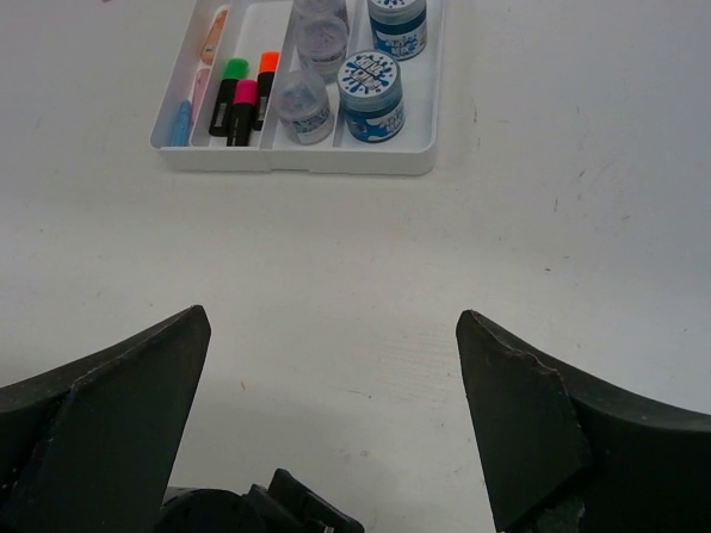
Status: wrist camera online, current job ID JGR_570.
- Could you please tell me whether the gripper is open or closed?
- It is open.
- By how much does the camera's distance to the spot at <580, 188> exceed its distance to the spot at <159, 504> in cm?
- It's 34.4 centimetres farther away.
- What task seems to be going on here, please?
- Possibly sorting small items into a tray.
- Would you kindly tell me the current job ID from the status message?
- JGR_570
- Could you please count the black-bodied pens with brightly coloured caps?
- There are three black-bodied pens with brightly coloured caps.
- Is the tray at <327, 163> nearer to the point the photo was taken from than the spot at <483, 427>? Return a boolean.
- False
